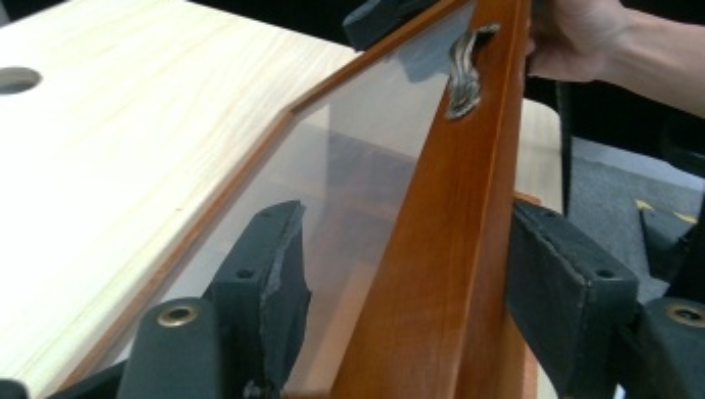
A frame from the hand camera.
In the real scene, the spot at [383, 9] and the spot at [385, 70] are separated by 61 millimetres, point to point.
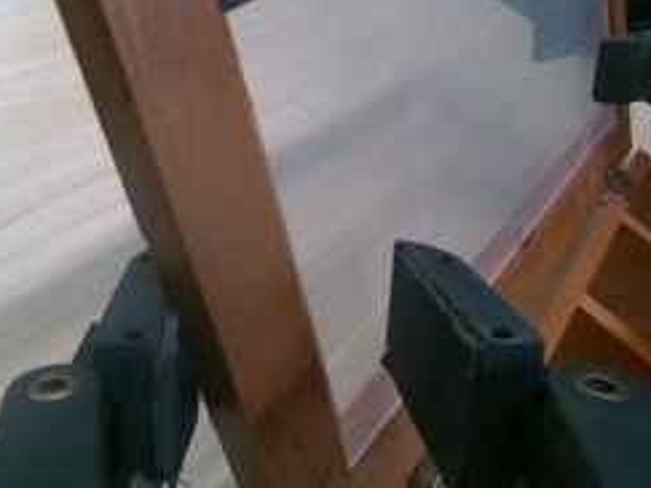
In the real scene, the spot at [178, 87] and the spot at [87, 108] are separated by 179 millimetres, point to point.
